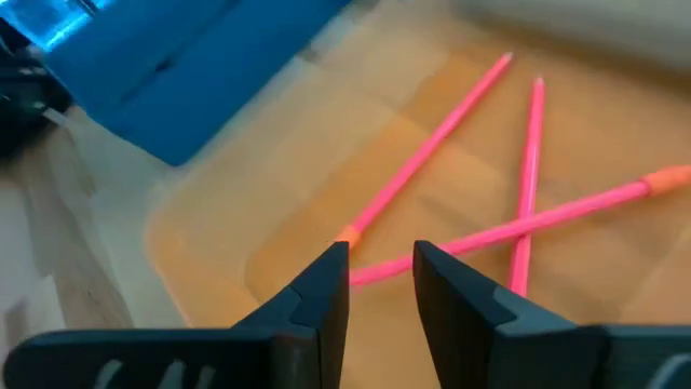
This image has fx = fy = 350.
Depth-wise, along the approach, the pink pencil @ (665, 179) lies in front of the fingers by 6.1 cm.
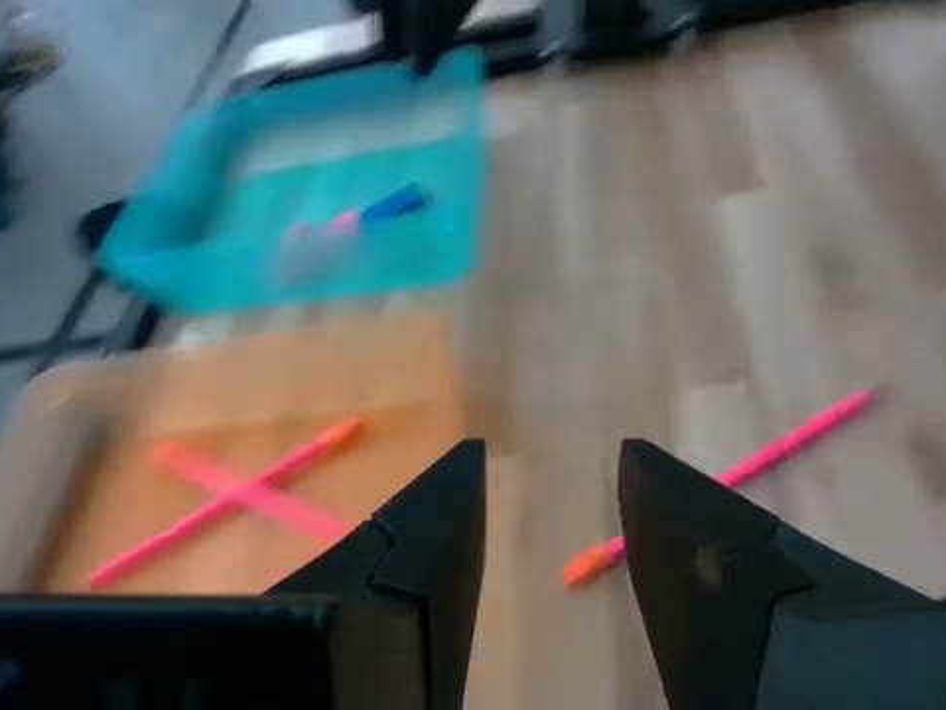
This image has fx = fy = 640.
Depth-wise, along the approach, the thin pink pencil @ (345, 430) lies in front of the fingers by 23.8 cm.
